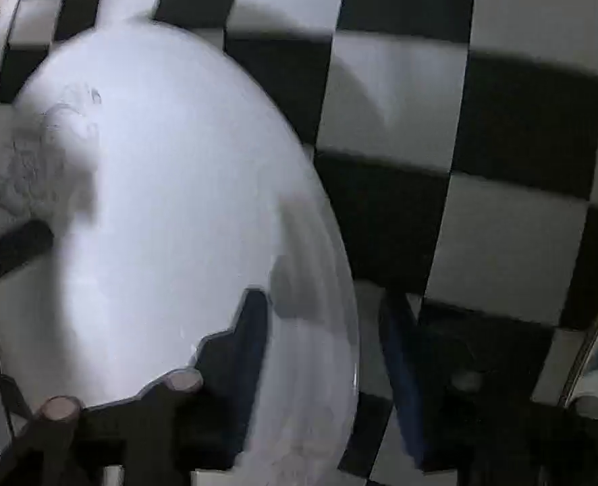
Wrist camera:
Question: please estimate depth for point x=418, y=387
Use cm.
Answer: 8.1 cm

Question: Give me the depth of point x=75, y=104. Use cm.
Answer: 15.7 cm

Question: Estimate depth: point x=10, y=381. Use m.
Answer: 0.268 m

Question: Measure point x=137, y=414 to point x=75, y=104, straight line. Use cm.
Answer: 14.2 cm

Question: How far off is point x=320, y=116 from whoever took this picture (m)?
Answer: 0.147 m

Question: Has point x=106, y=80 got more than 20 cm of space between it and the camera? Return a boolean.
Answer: false

